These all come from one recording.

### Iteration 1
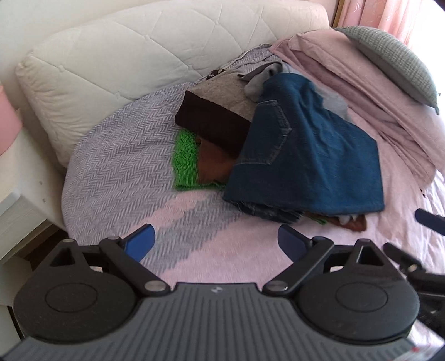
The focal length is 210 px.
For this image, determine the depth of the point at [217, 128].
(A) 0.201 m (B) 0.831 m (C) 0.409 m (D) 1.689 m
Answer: (C)

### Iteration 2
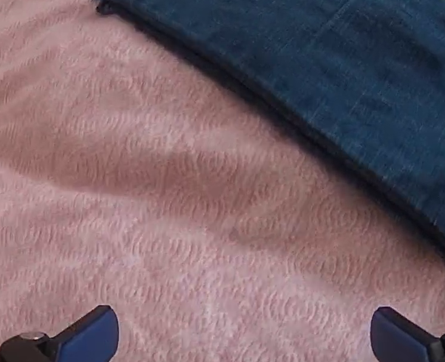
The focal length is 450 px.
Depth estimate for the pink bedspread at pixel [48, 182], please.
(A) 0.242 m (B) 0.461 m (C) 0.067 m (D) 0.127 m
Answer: (A)
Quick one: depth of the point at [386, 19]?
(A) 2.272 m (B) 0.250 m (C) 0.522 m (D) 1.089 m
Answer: (B)
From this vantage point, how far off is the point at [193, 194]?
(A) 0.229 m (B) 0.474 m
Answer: (A)
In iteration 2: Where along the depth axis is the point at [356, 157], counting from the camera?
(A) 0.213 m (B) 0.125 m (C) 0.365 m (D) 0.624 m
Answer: (A)
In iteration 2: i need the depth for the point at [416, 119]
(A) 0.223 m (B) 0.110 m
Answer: (A)

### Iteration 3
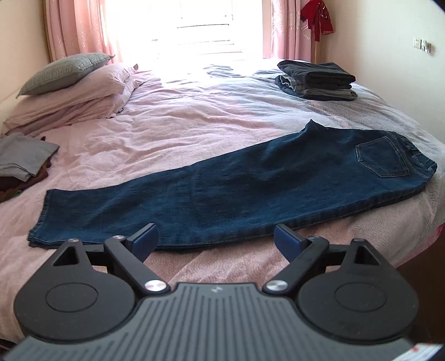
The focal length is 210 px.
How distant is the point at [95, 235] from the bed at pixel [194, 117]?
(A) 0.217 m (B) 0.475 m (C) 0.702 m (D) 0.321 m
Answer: (B)
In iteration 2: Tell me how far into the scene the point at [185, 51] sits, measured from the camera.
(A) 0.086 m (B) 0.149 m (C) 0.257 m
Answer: (C)

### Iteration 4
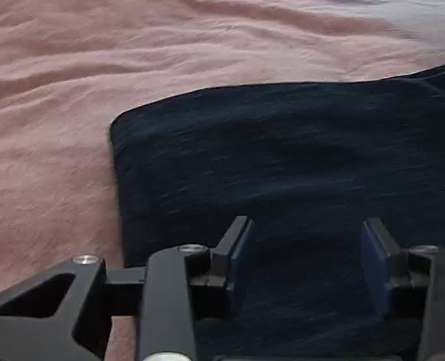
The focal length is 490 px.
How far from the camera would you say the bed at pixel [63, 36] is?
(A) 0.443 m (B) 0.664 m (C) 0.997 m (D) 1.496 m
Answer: (A)
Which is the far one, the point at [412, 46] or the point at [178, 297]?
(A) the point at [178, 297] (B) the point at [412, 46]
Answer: (B)
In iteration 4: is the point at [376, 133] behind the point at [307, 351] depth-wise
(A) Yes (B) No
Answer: (A)

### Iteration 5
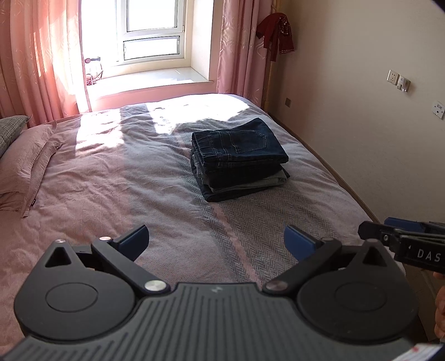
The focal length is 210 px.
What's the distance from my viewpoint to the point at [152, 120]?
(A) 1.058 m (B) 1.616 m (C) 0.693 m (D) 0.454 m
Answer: (A)
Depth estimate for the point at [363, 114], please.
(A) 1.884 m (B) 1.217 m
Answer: (B)
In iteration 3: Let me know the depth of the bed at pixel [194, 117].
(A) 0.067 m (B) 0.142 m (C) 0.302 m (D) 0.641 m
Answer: (D)
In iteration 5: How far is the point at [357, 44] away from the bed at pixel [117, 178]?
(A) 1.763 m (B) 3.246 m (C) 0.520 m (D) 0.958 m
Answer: (A)
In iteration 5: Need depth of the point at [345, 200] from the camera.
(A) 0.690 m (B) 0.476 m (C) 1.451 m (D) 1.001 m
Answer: (A)
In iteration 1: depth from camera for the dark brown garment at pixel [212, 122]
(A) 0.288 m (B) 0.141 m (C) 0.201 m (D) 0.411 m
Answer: (D)
